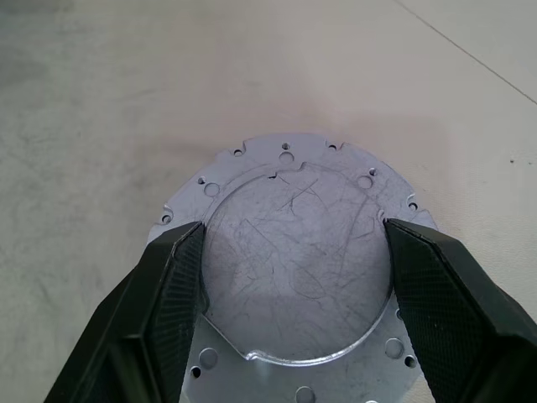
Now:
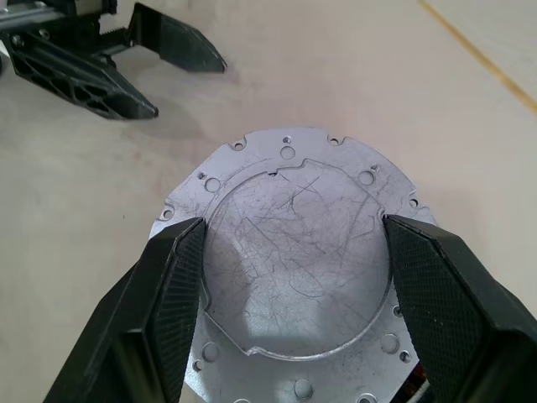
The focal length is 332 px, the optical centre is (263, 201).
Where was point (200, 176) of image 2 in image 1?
moved
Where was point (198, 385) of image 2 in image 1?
on the gripper
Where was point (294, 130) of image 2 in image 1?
moved
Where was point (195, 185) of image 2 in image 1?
moved
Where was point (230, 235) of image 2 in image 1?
moved
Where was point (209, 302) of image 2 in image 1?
moved
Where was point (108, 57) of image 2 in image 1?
out of view
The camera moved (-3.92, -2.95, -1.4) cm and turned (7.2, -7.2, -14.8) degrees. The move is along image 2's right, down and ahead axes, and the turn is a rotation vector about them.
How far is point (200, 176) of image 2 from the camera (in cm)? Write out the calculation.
Match in image 1: it moved, so can't triangulate
Estimated depth ≈ 11.0 cm
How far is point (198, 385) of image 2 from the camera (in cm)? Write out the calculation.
Match in image 1: it moves with the camera, so can't triangulate
Estimated depth ≈ 8.8 cm
